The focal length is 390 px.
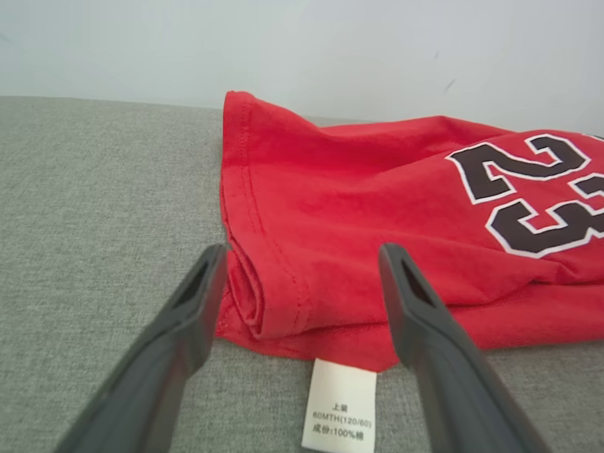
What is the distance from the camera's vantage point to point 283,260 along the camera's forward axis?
16.8 centimetres

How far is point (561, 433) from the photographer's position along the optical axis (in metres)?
0.14

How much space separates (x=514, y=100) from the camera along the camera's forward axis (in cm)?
53.9

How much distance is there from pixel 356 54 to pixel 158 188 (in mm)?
351

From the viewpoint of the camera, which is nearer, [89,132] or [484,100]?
[89,132]

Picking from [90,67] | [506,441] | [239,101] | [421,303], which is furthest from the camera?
[90,67]

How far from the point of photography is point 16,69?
434 mm

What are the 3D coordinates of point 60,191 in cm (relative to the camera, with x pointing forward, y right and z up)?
(20.9, -13.5, 2.0)

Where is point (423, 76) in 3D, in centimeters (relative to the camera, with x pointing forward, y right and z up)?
(50.2, 16.0, 19.8)

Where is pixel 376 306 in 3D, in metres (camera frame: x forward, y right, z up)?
(0.160, 0.031, -0.033)

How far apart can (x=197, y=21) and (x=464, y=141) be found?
33.2cm

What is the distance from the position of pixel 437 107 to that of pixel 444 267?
41.5 centimetres

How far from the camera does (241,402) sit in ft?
0.45

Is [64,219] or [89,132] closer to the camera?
[64,219]

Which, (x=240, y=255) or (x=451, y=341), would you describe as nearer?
(x=451, y=341)

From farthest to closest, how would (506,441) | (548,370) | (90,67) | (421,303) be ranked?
(90,67) > (548,370) > (421,303) > (506,441)

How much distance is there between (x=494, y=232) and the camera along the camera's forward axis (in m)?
0.20

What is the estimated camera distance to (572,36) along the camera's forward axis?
49.0 cm

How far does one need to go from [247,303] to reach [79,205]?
11.6 cm

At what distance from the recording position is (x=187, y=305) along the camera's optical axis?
0.08 metres

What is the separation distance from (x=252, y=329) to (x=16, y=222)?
5.37 inches

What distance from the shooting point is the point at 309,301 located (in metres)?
0.15

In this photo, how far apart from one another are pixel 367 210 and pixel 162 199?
114 mm
